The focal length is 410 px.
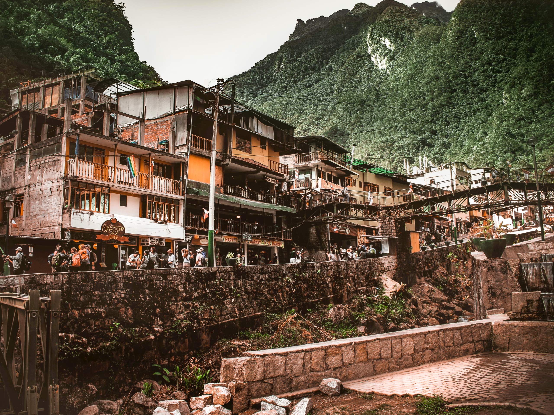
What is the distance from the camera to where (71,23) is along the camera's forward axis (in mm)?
39531

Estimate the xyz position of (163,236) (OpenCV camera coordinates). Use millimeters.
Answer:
(-6422, 1659, 23094)

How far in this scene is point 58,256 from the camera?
45.2ft

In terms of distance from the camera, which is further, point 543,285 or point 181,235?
point 181,235

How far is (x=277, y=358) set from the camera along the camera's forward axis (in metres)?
7.13

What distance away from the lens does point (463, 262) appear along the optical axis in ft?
103

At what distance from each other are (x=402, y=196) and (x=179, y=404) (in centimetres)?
3167

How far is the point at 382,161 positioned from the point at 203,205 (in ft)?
123

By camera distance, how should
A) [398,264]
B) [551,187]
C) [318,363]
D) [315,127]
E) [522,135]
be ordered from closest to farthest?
[318,363] < [522,135] < [551,187] < [398,264] < [315,127]

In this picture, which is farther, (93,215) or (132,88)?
(132,88)

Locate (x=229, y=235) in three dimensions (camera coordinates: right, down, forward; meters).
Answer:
(-3.20, 1.87, 27.39)

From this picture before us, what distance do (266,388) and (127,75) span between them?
38962 mm

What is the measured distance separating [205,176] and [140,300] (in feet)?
48.1

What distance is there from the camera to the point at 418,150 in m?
51.2

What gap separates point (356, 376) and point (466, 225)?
169ft

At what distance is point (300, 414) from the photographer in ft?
20.9

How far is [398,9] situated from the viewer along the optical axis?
27.1 metres

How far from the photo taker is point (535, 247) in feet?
46.5

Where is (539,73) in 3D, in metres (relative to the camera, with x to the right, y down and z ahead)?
(5.89, -3.02, 9.17)

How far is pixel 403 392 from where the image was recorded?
21.2 ft

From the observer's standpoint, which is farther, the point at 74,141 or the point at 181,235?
the point at 181,235

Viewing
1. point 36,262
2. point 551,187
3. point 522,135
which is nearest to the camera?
point 522,135

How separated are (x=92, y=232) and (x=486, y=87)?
58.1ft
